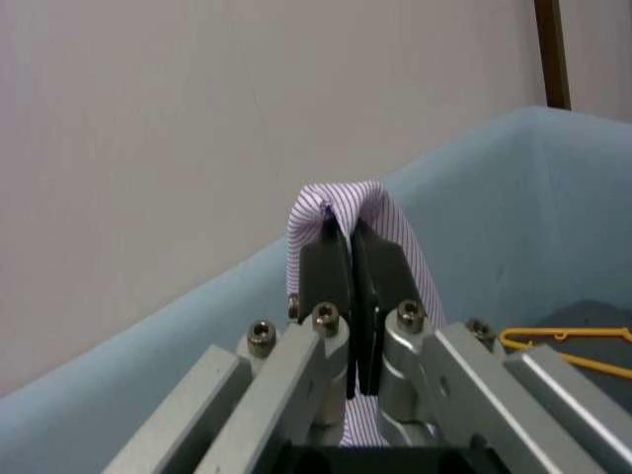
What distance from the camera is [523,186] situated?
739 millimetres

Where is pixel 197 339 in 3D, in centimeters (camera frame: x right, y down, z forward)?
(-19.7, 13.0, 55.1)

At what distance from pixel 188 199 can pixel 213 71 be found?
0.182 meters

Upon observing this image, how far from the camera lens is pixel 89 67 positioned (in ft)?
1.721

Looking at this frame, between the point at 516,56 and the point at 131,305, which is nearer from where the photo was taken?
the point at 131,305

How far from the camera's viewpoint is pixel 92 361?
1.731 feet

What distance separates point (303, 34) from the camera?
626 mm

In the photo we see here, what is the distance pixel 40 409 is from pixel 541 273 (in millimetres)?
1033

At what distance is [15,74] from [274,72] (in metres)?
0.412

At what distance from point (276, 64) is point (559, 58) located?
73.7 cm

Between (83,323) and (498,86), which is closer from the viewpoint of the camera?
(83,323)

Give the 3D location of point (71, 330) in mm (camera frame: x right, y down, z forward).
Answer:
(-409, 116, 540)

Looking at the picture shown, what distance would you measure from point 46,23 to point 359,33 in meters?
0.549

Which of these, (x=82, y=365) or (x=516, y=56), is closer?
(x=82, y=365)

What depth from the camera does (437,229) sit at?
683 millimetres

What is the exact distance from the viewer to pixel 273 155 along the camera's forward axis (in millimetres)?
622

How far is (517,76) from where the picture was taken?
0.784 metres

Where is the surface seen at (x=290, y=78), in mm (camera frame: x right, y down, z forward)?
(-41, -236, 625)

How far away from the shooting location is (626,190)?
613mm

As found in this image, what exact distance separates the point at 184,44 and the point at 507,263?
770mm

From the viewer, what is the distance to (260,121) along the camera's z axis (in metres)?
0.612
